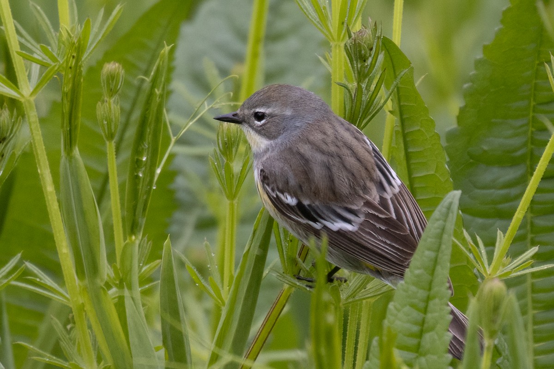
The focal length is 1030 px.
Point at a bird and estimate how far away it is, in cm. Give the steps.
Pixel: (333, 188)
Endpoints: (251, 95), (464, 343)
Size in the image = sqrt((464 - 251)^2 + (343 - 95)^2) = 327 px
Physical size: about 14.4 cm
Distance = focal length * physical size / size in the image = 1030 * 14.4 / 327 = 45.4 cm
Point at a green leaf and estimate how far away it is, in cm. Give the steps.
Pixel: (423, 158)
Endpoints: (385, 37), (462, 309)
Size in the image = sqrt((462 - 385)^2 + (309 - 37)^2) = 283 px
Physical size: about 10.2 cm
Distance = focal length * physical size / size in the image = 1030 * 10.2 / 283 = 37.1 cm
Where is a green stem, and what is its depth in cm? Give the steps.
Pixel: (114, 201)
Endpoints: (110, 141), (119, 264)
Size in the image = sqrt((119 - 110)^2 + (264 - 141)^2) = 123 px
Physical size: about 4.1 cm
Distance = focal length * physical size / size in the image = 1030 * 4.1 / 123 = 34.3 cm
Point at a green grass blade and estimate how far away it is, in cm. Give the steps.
Pixel: (146, 149)
Endpoints: (131, 237), (166, 46)
Size in the image = sqrt((166 - 131)^2 + (237 - 46)^2) = 194 px
Physical size: about 6.6 cm
Distance = focal length * physical size / size in the image = 1030 * 6.6 / 194 = 35.0 cm
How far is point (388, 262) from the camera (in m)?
0.417
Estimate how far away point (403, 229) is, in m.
0.433
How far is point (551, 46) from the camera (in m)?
0.390
